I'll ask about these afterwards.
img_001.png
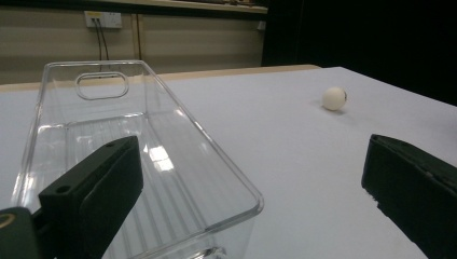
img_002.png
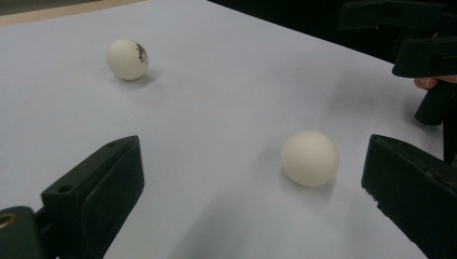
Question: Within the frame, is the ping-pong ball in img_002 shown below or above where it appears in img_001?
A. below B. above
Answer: A. below

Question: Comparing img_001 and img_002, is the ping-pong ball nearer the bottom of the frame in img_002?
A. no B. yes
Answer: B. yes

